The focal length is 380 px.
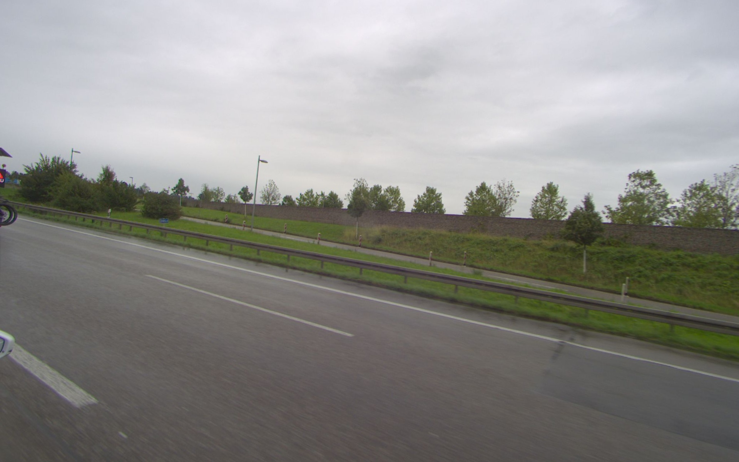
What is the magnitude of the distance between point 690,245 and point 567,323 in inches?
942

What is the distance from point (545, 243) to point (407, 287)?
22481 millimetres

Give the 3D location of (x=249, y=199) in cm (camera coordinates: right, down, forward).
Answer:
(-1759, -585, 5509)

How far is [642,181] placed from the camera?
35.4 m

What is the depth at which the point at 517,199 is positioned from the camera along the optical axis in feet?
127

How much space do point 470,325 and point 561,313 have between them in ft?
21.4

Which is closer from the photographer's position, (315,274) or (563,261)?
(315,274)

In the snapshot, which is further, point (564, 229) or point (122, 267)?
point (564, 229)

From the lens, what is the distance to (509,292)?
11976 mm

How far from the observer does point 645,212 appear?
3484 cm

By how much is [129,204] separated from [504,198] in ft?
124

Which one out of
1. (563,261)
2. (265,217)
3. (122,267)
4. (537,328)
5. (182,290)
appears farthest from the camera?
(265,217)

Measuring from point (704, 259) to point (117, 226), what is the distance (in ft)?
129

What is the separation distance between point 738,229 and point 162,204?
4393cm

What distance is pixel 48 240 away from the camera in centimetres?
1409

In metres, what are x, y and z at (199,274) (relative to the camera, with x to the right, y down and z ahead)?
(-4.89, 0.90, 10.86)

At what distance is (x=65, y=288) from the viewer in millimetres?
6677

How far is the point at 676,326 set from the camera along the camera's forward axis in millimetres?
12040

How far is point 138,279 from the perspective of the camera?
340 inches

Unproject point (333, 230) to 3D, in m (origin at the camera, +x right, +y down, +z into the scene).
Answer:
(-4.54, -1.32, 45.41)

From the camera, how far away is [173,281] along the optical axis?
29.4ft

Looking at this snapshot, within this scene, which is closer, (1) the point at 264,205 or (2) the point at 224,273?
(2) the point at 224,273

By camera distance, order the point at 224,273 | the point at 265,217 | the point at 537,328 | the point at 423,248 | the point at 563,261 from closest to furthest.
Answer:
the point at 537,328 < the point at 224,273 < the point at 563,261 < the point at 423,248 < the point at 265,217
